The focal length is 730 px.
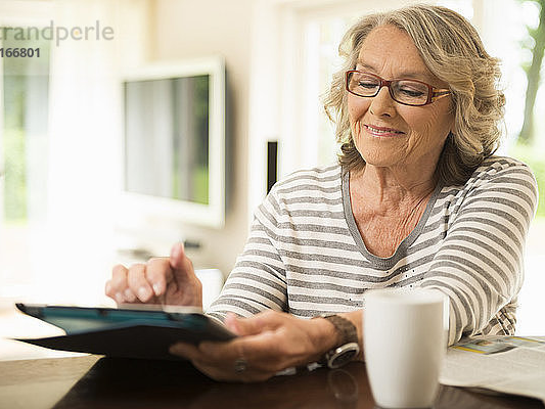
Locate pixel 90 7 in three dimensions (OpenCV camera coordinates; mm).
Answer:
(-1289, -1394, 5187)

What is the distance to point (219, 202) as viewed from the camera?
4125 mm

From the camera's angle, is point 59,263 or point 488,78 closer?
point 488,78

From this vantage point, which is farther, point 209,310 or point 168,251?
point 168,251

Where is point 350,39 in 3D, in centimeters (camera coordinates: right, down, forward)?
(17, -35, 156)

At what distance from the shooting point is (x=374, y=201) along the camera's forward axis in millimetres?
1451

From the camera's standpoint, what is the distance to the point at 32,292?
517 cm

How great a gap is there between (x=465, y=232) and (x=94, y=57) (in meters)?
4.45

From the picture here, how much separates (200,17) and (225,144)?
98 cm

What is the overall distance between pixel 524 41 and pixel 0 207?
3644 millimetres

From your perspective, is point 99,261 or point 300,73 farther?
point 99,261

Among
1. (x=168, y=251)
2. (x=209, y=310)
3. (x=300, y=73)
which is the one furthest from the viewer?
(x=168, y=251)

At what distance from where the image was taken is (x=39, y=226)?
205 inches

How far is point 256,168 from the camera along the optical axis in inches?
159

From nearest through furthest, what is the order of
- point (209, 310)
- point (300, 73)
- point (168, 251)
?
point (209, 310), point (300, 73), point (168, 251)

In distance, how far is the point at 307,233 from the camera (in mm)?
1442

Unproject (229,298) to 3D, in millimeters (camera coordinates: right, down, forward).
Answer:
(-78, 169, 1323)

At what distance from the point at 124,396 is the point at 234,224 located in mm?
3438

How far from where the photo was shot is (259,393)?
2.76 feet

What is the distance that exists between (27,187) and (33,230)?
31cm

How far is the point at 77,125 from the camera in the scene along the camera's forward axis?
17.0 feet

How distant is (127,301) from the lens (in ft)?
3.53

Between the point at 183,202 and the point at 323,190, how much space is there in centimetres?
305
